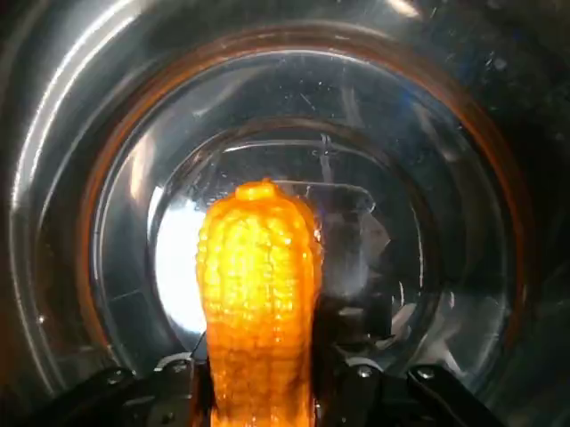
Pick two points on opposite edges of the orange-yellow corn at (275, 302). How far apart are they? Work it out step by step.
Real span ≈ 3.8 cm
Edge pixels: (201, 302), (316, 302)
Span in pixels = 316 − 201 = 115 px
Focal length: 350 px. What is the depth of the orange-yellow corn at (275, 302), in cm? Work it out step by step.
Distance = focal length × real span / span in pixels = 350 × 3.8 / 115 = 11.6 cm
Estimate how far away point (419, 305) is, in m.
0.163
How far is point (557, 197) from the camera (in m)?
0.138
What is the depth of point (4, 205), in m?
0.153
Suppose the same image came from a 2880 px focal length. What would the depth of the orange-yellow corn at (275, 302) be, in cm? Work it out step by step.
Distance = focal length × real span / span in pixels = 2880 × 3.8 / 115 = 95.2 cm
